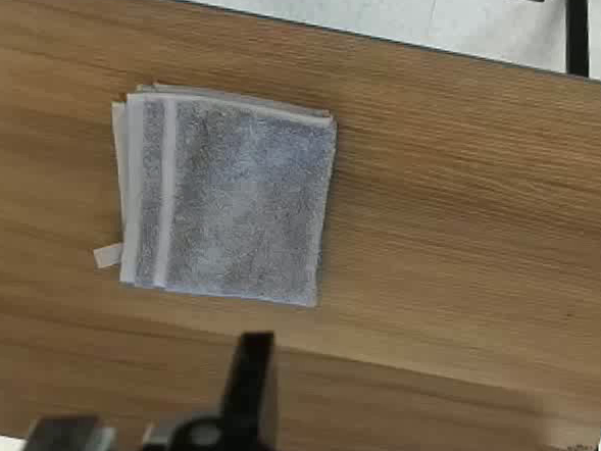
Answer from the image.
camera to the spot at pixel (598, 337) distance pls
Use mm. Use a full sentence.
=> The camera sees the spot at pixel (598, 337) at a depth of 634 millimeters.
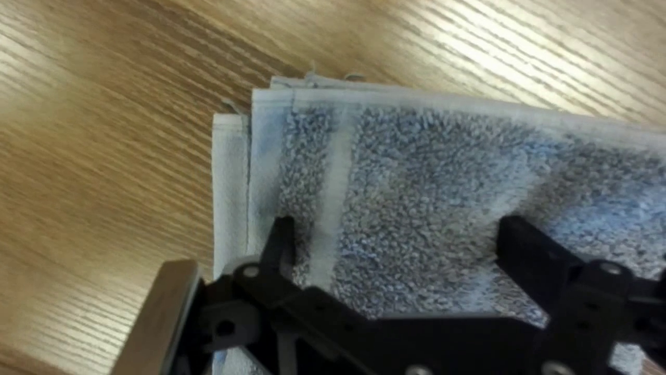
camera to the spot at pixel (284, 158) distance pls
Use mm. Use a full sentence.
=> The camera sees the spot at pixel (284, 158) at a depth of 147 millimeters.
